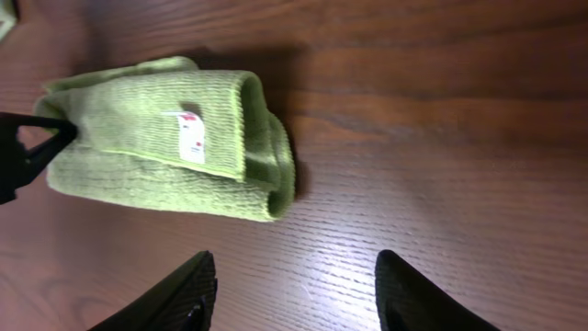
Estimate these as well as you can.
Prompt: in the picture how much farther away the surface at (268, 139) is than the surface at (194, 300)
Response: about 103 millimetres

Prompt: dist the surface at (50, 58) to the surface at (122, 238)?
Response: about 230 millimetres

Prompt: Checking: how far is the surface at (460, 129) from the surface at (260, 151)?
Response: about 108 millimetres

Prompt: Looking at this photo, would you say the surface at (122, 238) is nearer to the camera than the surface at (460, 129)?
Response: no

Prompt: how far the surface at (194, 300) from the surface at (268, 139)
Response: about 115 millimetres

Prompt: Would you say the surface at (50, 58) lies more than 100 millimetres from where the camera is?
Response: yes

